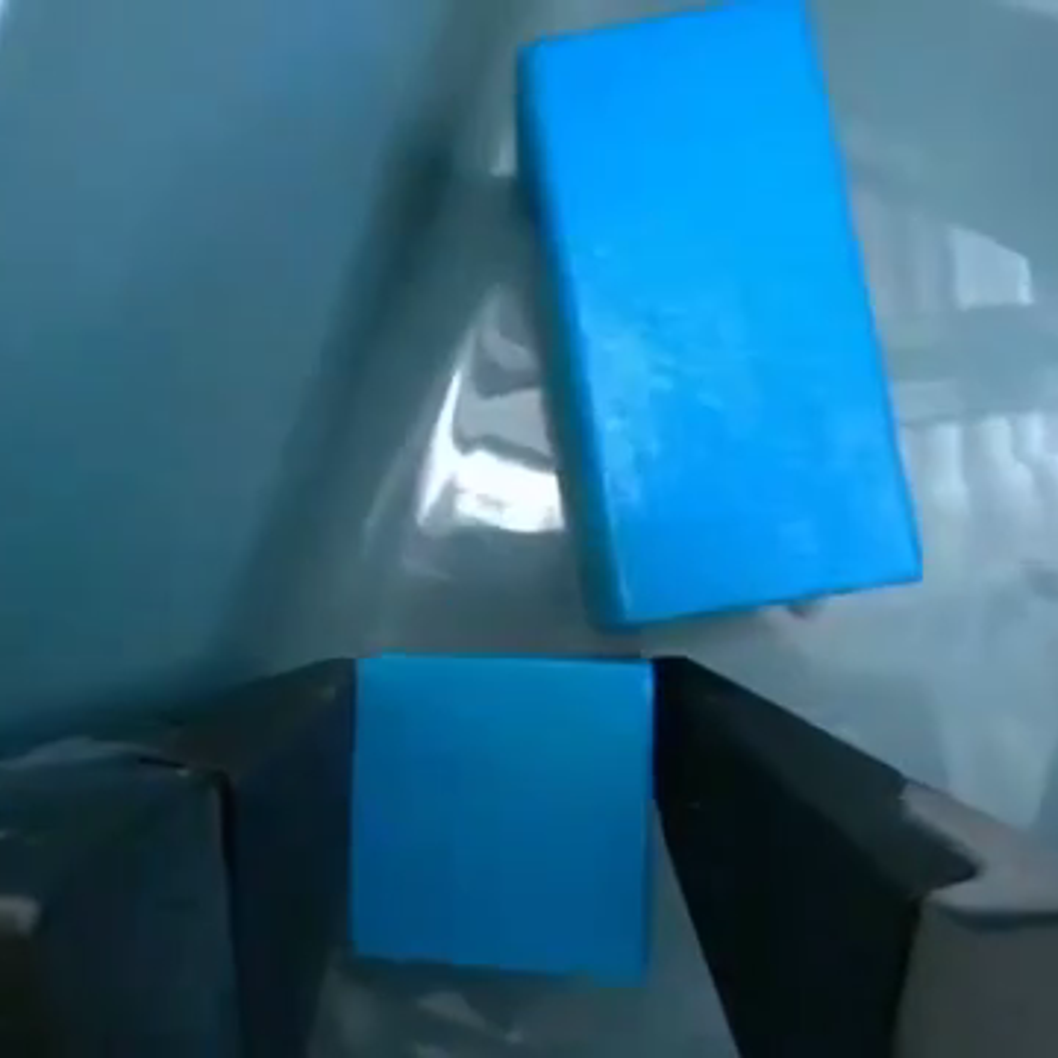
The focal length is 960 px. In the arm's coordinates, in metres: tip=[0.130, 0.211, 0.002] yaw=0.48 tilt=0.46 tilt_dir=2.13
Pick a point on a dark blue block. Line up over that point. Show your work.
Dark blue block: at (501, 847)
Spot straight below the gripper: (503, 705)
Offset right in the picture ≈ 0.000 m
Offset up in the picture ≈ -0.013 m
Picture right, in the arm's axes = (cos(yaw), sin(yaw)) = (cos(0.48), sin(0.48)) = (0.887, 0.462)
Picture up, in the arm's axes = (-sin(yaw), cos(yaw)) = (-0.462, 0.887)
Move = offset right · picture right + offset up · picture up = 0.000 · (0.887, 0.462) + (-0.013) · (-0.462, 0.887) = (0.006, -0.012) m
Target = tip + move = (0.130, 0.211) + (0.006, -0.012) = (0.136, 0.199) m
Distance to move = √(0.006² + (-0.012)²) = 0.013 m
Already lined up (within 0.02 m)? 0.013 < 0.02, so yes
